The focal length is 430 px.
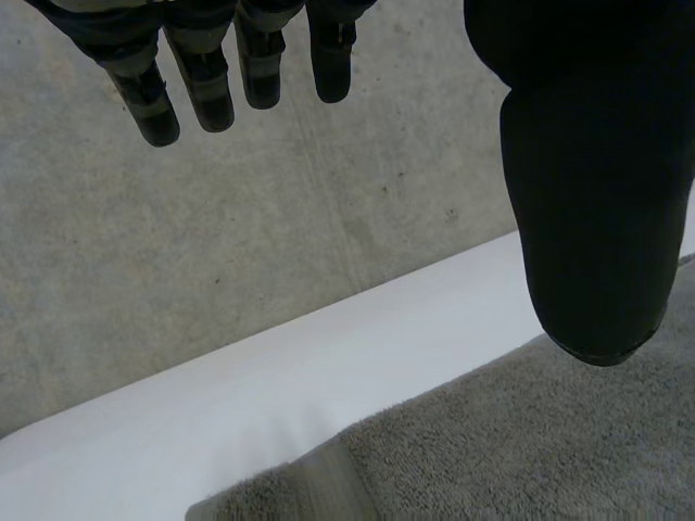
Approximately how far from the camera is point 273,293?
68.1 centimetres

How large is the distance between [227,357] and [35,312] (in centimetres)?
26.7

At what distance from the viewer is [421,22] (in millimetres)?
723

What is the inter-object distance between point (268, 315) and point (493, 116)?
540 mm

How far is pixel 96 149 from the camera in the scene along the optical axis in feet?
1.93

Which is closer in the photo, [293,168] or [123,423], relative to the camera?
[123,423]

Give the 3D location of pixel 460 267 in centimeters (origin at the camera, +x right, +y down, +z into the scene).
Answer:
(18.5, 0.6, 70.3)

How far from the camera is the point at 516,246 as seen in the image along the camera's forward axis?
0.72m

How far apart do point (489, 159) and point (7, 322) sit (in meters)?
0.80

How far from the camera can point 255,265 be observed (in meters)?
0.67

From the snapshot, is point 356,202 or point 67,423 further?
point 356,202

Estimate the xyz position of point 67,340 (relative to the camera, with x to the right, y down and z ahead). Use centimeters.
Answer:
(-39.6, 10.8, 59.6)

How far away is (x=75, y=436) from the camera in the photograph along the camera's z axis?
1.676 ft

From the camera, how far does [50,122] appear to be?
1.863 ft

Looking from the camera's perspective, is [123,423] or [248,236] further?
[248,236]

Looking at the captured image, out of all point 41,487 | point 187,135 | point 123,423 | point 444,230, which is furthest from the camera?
point 444,230

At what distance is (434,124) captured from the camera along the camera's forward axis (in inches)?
29.36

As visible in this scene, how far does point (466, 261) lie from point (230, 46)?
1.646ft

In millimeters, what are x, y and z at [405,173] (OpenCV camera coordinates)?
(98, -157, 737)

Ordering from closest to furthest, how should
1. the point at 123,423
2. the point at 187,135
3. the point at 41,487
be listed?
1. the point at 41,487
2. the point at 123,423
3. the point at 187,135

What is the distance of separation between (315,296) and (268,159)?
0.762 feet

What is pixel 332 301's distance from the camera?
712 millimetres

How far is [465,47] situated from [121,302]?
2.323 ft
